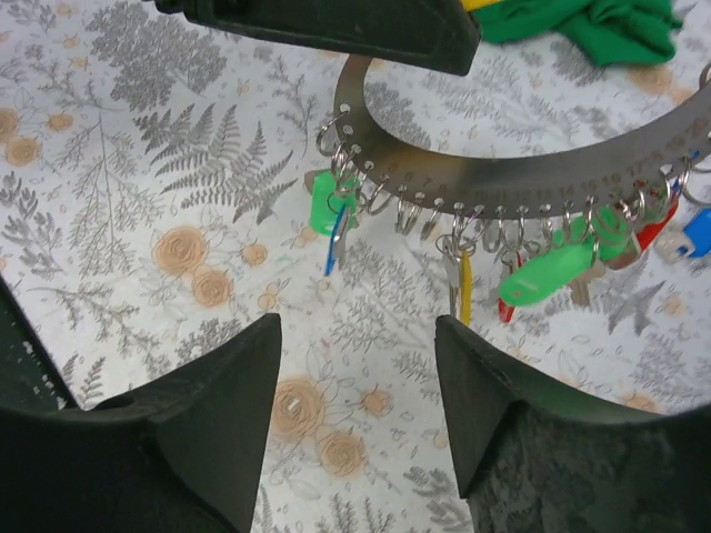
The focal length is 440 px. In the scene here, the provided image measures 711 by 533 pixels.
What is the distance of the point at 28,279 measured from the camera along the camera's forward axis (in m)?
0.320

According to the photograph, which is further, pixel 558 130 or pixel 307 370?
pixel 558 130

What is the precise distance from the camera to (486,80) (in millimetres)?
380

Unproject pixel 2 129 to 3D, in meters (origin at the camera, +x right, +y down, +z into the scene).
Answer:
(-0.306, -0.122, 0.369)

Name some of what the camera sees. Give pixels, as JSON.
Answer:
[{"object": "curved grey metal band", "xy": [521, 183]}]

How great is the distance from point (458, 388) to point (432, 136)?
28.3cm

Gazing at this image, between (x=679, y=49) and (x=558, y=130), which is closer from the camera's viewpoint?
(x=558, y=130)

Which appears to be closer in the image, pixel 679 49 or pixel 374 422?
pixel 374 422

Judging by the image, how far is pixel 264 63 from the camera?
1.282 ft

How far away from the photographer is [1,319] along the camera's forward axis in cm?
30.8

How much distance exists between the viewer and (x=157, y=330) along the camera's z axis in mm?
305

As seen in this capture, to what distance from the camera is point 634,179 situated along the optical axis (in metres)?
0.142

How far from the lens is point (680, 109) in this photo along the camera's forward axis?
13.0 centimetres

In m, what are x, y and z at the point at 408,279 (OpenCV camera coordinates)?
(0.035, 0.006, 0.316)

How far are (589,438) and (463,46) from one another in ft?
0.388

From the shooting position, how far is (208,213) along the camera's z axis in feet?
1.106

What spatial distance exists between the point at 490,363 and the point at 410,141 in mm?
290

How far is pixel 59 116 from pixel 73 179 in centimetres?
7.0
